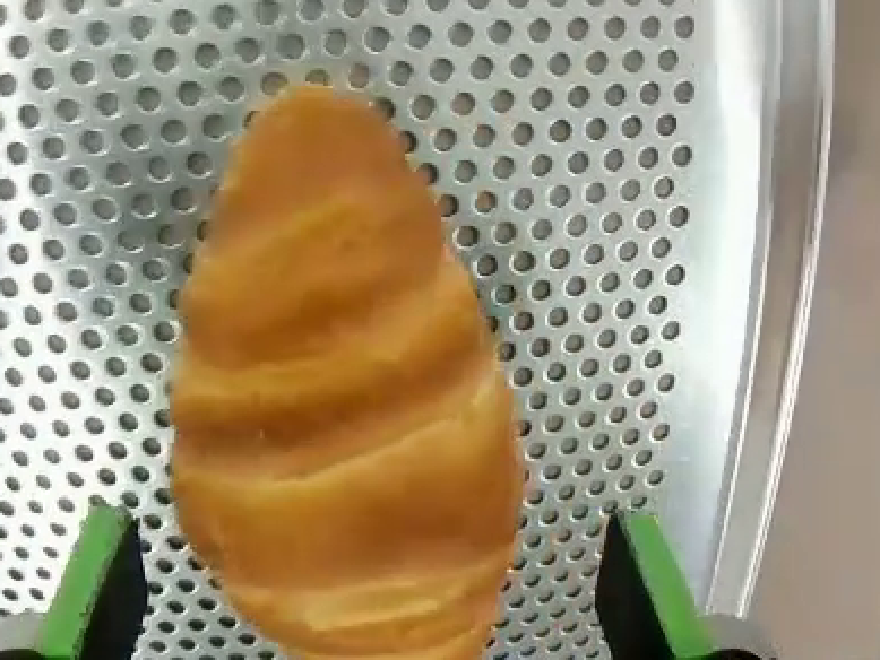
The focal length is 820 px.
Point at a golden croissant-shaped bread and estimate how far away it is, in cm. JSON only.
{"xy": [342, 419], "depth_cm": 13.4}
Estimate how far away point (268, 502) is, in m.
0.137
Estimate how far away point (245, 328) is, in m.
0.138
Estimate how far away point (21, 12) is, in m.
0.143
